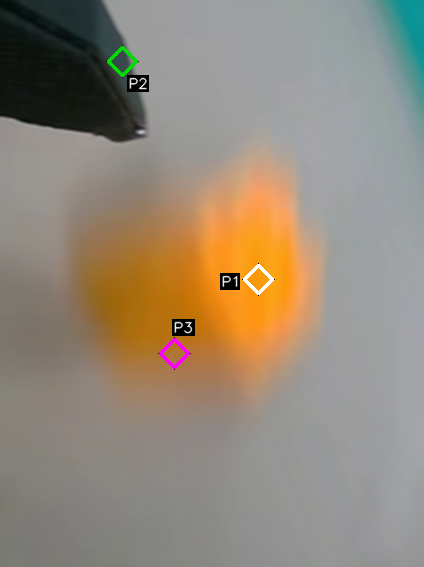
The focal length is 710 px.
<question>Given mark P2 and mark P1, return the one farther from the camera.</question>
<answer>Mark P1</answer>
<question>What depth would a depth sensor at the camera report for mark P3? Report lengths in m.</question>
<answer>About 0.155 meters</answer>
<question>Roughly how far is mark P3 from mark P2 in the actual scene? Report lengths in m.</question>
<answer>About 0.080 meters</answer>
